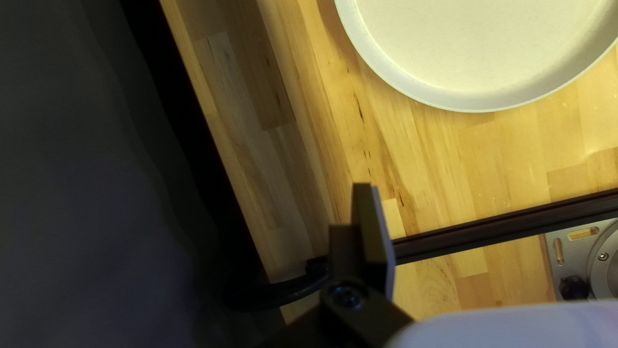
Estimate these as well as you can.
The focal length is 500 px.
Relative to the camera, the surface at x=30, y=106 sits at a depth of 41.7 cm.
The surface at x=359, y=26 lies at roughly 43.1 cm from the camera.
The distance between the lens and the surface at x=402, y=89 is 43.5 cm.
